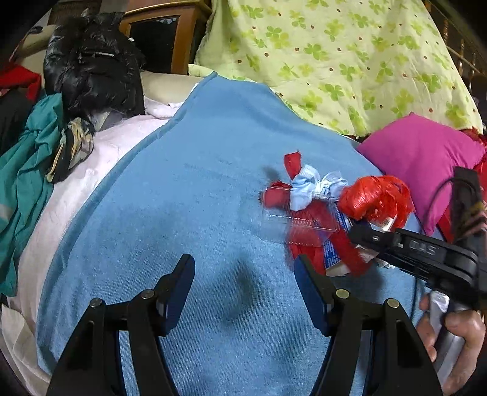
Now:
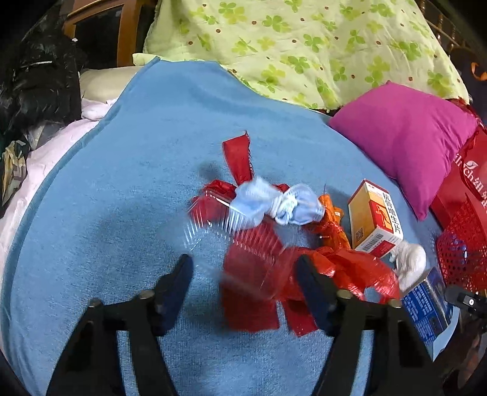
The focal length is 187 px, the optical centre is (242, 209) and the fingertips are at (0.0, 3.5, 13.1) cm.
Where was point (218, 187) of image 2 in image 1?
[279, 185]
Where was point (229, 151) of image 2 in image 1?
[288, 162]
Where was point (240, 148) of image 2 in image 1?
[295, 161]
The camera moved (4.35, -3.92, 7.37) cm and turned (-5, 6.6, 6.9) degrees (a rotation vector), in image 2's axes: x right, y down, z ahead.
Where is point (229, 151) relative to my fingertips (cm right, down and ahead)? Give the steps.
In image 1: (288, 162)
Lens distortion: too large to triangulate
Depth ≈ 15.6 cm
Right of the camera ≈ -1.1 cm
Down from the camera ≈ -5.0 cm
From the fingertips = (right, down, depth) - fingertips = (-1.1, -5.0, 15.6) - (0.0, 3.5, 13.1) = (-1.1, -8.5, 2.5) cm
If I closed now, would that point be between the fingertips? no
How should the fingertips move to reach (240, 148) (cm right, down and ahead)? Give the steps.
In image 1: (295, 161)
Lens distortion: too large to triangulate
Depth ≈ 15.7 cm
Right of the camera ≈ -0.2 cm
Down from the camera ≈ -5.3 cm
From the fingertips = (right, down, depth) - fingertips = (-0.2, -5.3, 15.7) - (0.0, 3.5, 13.1) = (-0.2, -8.8, 2.6) cm
If I closed now, would that point be between the fingertips? no
